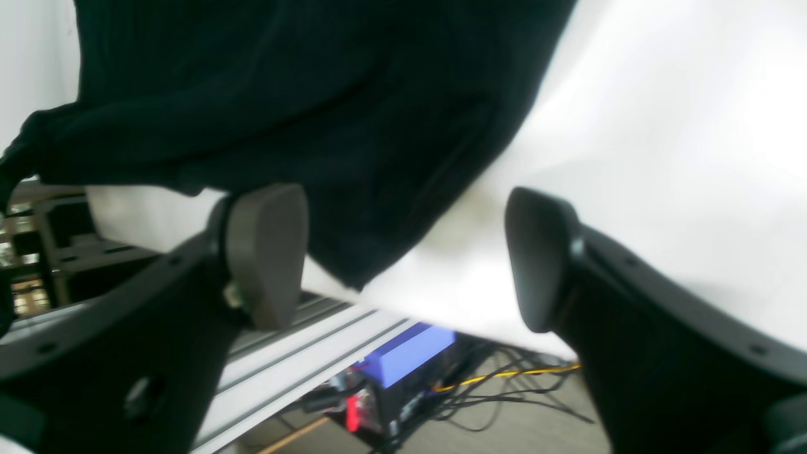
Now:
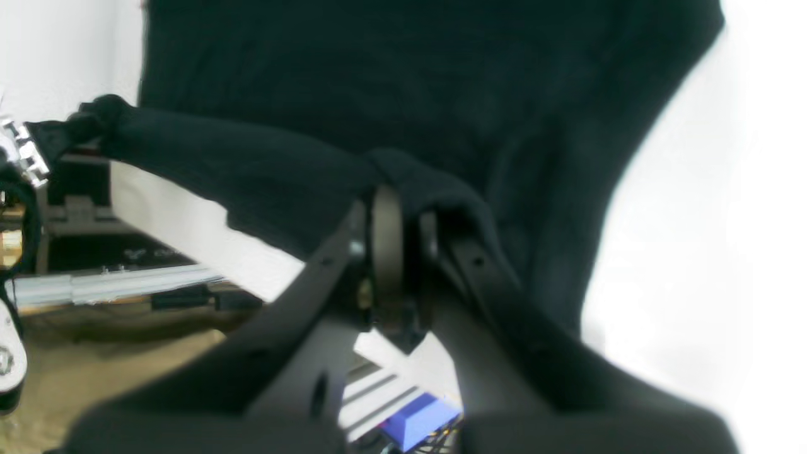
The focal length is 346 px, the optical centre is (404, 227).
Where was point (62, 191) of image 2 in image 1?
[64, 233]
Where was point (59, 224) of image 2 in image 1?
[70, 262]
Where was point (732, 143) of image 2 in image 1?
out of view
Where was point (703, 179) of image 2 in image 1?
out of view
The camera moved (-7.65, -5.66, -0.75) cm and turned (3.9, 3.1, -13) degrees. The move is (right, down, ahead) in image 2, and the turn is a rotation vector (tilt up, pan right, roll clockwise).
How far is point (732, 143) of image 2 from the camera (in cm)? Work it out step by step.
Same point in image 1: out of view, so can't triangulate
Estimated depth ≈ 12.6 cm
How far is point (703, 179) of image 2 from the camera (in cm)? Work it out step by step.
Same point in image 1: out of view, so can't triangulate
Estimated depth ≈ 13.1 cm
